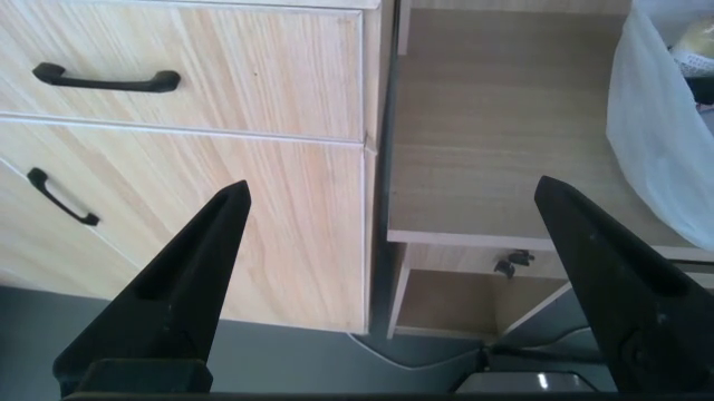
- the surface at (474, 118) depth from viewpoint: 0.537 m.
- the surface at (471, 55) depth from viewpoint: 0.621 m.
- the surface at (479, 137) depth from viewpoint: 0.518 m.
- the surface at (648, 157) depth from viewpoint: 0.417 m.
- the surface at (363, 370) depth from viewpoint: 1.032 m.
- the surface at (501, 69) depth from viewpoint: 0.600 m.
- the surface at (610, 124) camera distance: 0.490 m.
